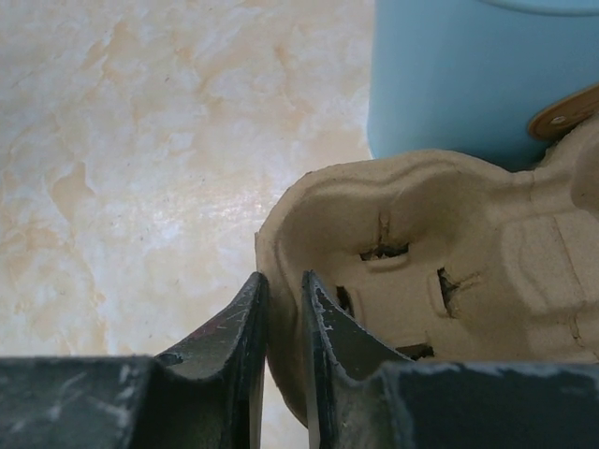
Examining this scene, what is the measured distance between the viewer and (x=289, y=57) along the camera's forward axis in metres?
0.28

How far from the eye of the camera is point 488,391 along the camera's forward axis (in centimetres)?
3.2

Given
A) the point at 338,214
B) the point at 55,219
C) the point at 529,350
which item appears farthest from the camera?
the point at 55,219

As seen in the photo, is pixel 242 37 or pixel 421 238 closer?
pixel 421 238

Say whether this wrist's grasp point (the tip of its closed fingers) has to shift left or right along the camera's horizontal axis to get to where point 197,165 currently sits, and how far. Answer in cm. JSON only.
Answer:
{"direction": "left", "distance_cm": 6.1}

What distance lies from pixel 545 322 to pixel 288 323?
0.296ft

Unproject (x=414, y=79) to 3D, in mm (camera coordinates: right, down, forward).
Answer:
(45, -57, 160)

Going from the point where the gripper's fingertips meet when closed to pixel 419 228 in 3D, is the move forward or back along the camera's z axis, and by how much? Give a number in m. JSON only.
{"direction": "forward", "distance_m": 0.030}

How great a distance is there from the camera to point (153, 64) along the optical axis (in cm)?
29.6

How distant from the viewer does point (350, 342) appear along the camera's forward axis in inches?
3.37

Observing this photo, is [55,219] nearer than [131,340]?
No

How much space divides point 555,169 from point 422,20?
0.08 meters

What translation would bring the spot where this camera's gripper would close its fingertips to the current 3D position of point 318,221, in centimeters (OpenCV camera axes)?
(1.3, -2.3, 2.2)

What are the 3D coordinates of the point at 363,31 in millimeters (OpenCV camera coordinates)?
(44, -134, 280)

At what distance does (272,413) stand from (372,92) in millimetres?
176

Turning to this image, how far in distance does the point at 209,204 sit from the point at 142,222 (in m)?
0.04

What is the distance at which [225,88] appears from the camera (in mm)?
279

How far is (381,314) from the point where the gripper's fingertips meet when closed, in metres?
0.05

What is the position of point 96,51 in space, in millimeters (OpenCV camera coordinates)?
(-155, -132, 307)

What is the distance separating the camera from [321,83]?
270 millimetres

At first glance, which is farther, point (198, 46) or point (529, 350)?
point (198, 46)

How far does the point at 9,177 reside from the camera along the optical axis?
0.28 meters

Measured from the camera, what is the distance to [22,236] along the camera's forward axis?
26.0 centimetres

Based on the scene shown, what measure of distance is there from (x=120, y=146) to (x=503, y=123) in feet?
0.77

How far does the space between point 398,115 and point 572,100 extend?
7.0cm

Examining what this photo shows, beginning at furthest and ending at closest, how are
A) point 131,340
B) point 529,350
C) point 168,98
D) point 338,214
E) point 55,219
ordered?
point 168,98, point 55,219, point 131,340, point 338,214, point 529,350

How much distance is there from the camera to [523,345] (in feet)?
0.47
